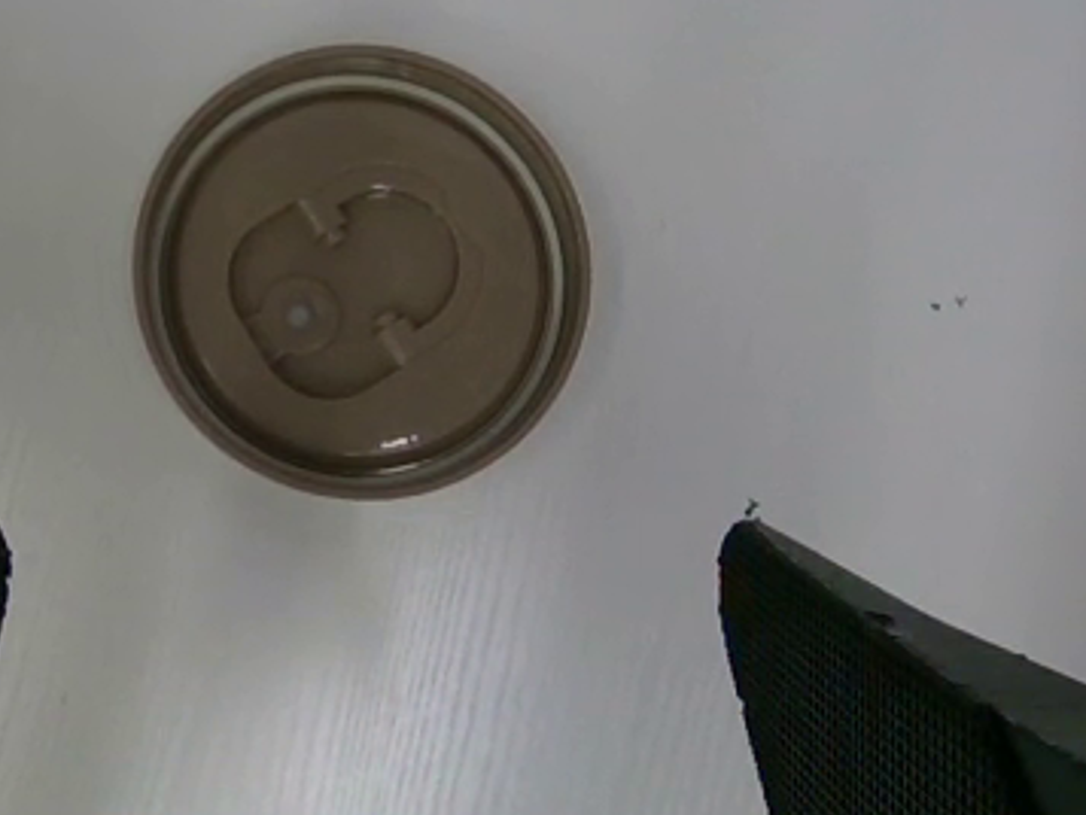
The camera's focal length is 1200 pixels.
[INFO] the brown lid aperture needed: 4.5 inches
